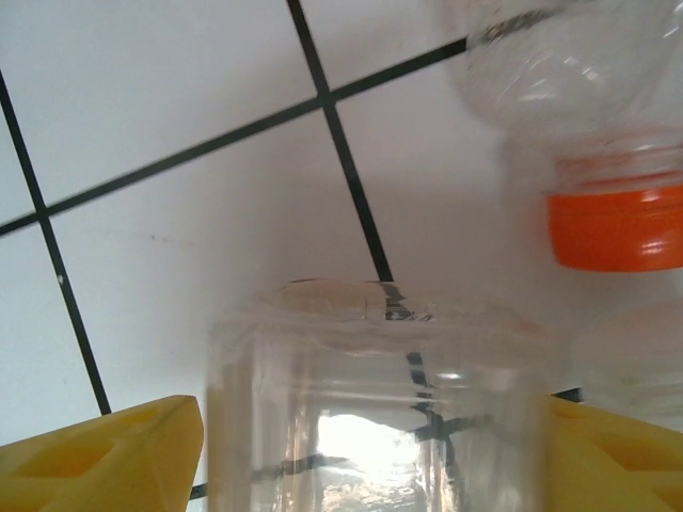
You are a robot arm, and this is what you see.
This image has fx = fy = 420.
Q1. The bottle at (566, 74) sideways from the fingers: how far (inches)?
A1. Probably 2.3 in right.

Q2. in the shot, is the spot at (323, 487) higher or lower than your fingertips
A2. The spot at (323, 487) is lower in the shot.

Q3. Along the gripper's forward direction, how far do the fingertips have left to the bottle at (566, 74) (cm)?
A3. 5.3 cm in the pointing direction.

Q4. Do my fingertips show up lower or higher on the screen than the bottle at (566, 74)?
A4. In the frame, the fingertips appear lower than the bottle at (566, 74).

